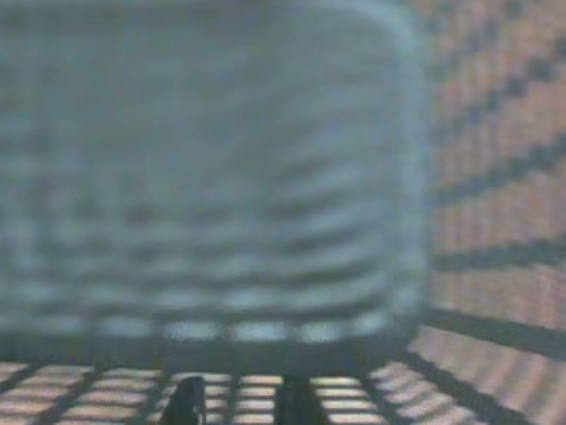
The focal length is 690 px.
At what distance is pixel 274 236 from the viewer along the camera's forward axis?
39.8 cm

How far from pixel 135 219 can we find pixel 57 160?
0.059m

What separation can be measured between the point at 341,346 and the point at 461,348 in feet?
0.289

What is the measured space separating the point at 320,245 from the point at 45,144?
0.174 metres

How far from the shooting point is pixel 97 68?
0.407 metres

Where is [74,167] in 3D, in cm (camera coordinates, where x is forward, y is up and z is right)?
(40.0, 2.7, -12.4)

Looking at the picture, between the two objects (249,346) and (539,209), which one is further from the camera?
(249,346)

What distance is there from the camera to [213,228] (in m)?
0.397

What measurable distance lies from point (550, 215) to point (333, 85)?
0.184 metres

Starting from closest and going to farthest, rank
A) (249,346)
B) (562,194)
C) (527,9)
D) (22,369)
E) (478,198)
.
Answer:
(562,194)
(527,9)
(478,198)
(22,369)
(249,346)

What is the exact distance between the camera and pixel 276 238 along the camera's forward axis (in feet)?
1.304

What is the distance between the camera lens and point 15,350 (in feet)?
1.265

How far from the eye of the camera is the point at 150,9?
412 mm

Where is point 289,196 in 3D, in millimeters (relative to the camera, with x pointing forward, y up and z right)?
(401, 10, 3)

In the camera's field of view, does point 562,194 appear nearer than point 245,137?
Yes

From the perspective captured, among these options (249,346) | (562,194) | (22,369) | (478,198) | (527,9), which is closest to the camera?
(562,194)

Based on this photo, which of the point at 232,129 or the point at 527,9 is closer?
the point at 527,9

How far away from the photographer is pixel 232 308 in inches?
15.43

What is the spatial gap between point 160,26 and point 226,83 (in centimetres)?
5.5

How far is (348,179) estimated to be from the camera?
0.403 metres

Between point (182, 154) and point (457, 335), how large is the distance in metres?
0.184

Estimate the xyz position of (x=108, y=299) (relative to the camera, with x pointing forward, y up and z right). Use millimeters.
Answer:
(391, -49, -100)

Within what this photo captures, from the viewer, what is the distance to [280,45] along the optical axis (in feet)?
1.352
